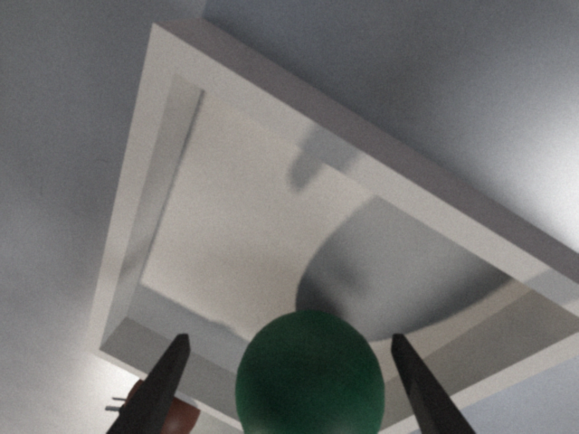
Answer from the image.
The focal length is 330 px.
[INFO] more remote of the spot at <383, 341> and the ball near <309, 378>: The spot at <383, 341>
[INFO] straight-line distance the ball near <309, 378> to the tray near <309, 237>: 1.9 inches
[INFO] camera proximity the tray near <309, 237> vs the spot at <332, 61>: The spot at <332, 61>
